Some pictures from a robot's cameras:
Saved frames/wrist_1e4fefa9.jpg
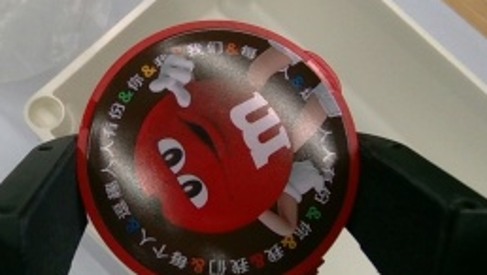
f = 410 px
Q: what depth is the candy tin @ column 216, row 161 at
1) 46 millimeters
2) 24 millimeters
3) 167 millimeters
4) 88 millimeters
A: 4)
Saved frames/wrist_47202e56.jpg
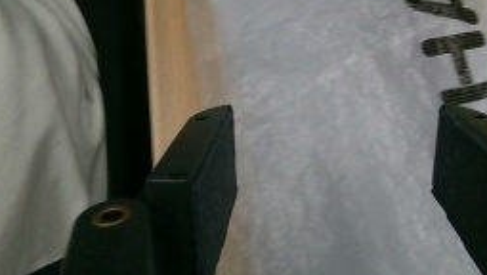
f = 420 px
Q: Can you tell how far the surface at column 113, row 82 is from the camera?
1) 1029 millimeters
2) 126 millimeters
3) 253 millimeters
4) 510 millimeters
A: 3)
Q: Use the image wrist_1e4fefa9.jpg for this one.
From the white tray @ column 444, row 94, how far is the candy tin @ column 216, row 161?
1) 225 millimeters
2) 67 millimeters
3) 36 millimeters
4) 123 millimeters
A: 1)
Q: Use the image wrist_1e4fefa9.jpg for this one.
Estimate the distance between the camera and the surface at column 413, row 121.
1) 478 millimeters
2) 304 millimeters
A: 2)
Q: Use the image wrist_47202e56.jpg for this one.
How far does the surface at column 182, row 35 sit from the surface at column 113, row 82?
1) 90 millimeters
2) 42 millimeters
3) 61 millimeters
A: 1)
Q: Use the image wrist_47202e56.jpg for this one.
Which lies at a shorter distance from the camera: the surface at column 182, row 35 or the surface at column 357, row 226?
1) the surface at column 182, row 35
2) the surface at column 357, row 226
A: 2)
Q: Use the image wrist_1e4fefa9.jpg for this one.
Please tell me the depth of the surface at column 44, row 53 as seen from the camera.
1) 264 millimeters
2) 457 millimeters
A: 1)
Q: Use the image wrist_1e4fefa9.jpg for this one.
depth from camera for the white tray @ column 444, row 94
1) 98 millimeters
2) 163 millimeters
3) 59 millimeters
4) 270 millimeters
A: 4)
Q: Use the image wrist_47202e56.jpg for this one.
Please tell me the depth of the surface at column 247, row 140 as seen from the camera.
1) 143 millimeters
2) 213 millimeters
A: 1)
